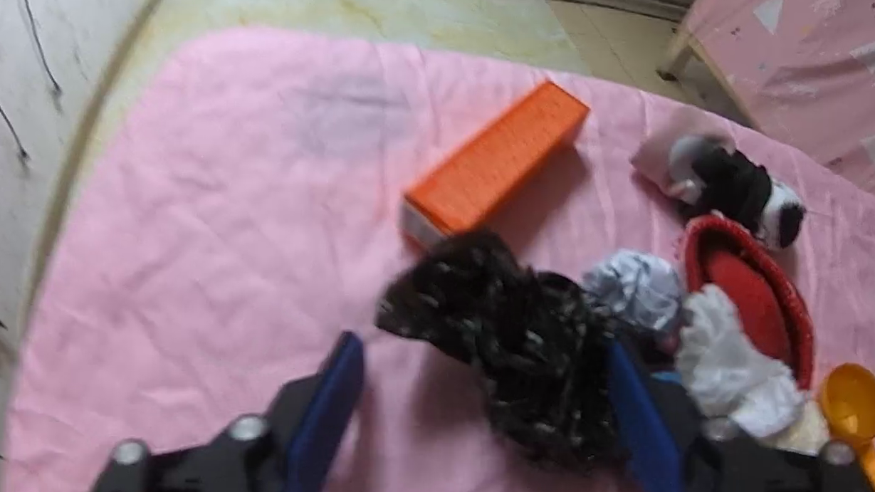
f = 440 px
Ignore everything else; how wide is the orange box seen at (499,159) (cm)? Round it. 3
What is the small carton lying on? A pink cloth
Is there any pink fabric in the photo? Yes, there is.
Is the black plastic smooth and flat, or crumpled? Crumpled
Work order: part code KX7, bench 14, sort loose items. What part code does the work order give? KX7
